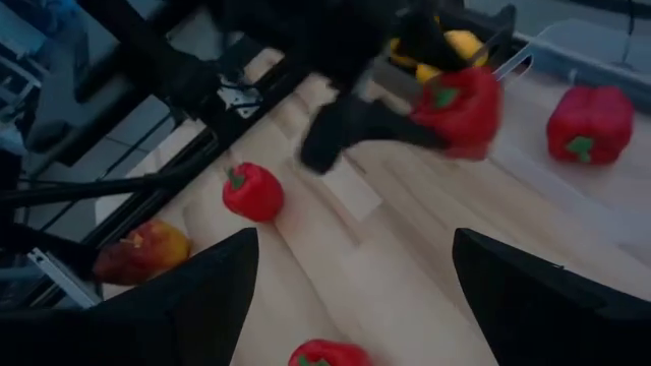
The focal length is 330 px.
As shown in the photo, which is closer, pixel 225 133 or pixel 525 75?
pixel 525 75

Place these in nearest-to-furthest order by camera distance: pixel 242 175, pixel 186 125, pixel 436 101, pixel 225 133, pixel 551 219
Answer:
pixel 436 101
pixel 551 219
pixel 242 175
pixel 225 133
pixel 186 125

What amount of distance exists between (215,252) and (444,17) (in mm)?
482

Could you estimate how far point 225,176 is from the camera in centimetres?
58.2

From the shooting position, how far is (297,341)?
0.38 metres

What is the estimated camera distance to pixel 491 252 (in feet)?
0.28

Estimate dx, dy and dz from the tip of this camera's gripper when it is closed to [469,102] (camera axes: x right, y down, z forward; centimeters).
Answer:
(9.4, -8.0, 13.6)

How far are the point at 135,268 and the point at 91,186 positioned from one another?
162mm

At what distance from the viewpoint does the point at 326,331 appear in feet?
1.22

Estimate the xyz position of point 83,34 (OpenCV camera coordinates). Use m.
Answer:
(-0.727, -0.449, 0.977)

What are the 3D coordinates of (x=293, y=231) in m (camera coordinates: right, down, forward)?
(-0.048, 0.063, 0.460)

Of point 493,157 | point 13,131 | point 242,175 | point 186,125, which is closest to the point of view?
point 493,157

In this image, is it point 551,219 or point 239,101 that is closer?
point 551,219

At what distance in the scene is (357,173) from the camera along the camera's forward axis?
1.506 ft

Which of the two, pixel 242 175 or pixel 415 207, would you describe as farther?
pixel 242 175

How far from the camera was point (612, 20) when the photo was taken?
51.24 inches

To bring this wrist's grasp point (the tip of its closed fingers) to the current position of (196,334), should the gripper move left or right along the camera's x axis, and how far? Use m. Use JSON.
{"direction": "left", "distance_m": 0.037}

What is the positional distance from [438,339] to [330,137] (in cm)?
23.4

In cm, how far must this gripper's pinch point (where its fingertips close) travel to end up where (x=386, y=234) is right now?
29.7

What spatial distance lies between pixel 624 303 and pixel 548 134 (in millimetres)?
317

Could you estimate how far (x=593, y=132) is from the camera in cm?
29.4

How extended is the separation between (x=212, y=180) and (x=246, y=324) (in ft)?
0.90

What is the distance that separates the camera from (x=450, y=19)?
0.45 m

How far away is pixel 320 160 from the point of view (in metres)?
0.22

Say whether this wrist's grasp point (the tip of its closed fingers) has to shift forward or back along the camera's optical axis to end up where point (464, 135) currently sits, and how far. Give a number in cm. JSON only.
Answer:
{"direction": "forward", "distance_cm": 14.0}

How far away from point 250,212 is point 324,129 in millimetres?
258

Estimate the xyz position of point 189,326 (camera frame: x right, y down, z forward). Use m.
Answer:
(-0.027, 0.027, 0.063)
